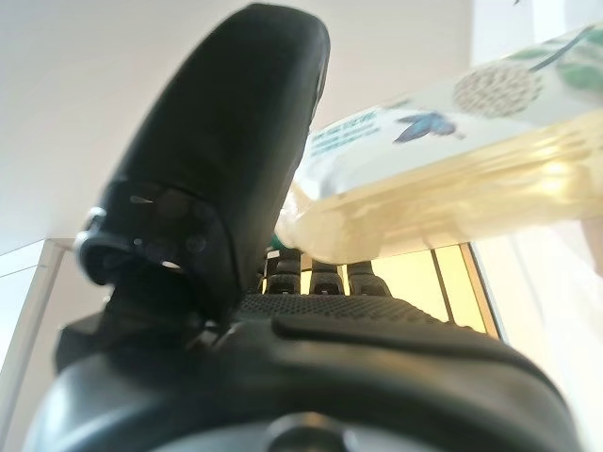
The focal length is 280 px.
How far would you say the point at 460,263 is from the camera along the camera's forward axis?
568 mm

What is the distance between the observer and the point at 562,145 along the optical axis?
3.37 inches

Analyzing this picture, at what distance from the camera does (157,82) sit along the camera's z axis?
0.905 feet

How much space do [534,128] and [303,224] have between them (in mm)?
81

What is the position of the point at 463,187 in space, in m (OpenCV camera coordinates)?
(0.064, -0.013, 0.100)

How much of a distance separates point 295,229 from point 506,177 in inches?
2.98

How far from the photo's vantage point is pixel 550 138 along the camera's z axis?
0.085 metres

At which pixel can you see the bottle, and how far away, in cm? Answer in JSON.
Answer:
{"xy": [443, 179], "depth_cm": 10.0}

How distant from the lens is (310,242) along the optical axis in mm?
124

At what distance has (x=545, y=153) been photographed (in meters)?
0.088

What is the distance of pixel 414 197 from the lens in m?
0.106

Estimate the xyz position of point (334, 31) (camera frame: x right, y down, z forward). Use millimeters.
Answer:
(45, -159, 236)

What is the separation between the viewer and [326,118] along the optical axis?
31.6 cm
